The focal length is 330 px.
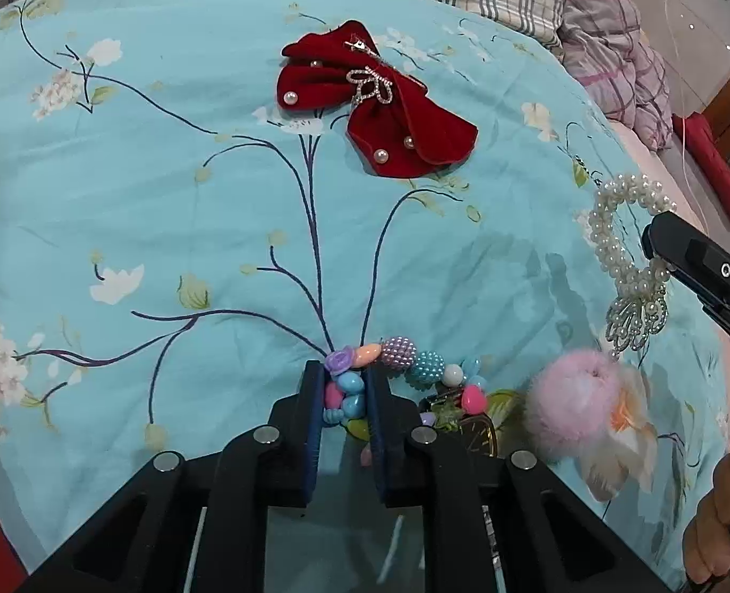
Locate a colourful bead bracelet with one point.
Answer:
[413,362]

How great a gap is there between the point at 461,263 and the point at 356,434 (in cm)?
9.2

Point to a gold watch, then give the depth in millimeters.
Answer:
(482, 431), 114 millimeters

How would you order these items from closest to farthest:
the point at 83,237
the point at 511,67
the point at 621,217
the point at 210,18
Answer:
the point at 83,237, the point at 210,18, the point at 621,217, the point at 511,67

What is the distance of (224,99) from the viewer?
155 mm

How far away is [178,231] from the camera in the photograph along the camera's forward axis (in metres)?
0.128

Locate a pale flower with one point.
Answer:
(621, 446)

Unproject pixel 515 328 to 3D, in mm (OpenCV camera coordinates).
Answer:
(73, 15, 148)

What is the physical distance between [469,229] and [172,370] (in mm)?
152

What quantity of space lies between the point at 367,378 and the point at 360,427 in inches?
0.78

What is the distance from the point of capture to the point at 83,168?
0.118 metres

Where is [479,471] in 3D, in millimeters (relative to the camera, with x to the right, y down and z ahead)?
(29, 43, 70)

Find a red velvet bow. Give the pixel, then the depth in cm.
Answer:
(375, 97), 16.3 cm

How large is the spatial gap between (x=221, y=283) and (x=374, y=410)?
0.260 ft

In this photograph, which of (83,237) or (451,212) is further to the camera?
(451,212)

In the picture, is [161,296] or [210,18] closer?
[161,296]

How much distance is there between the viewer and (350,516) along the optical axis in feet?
0.342

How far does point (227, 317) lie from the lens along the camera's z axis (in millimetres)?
122

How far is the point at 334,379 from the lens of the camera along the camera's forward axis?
0.390ft

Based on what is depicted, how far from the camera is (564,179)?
8.45 inches

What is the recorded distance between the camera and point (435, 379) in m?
0.127
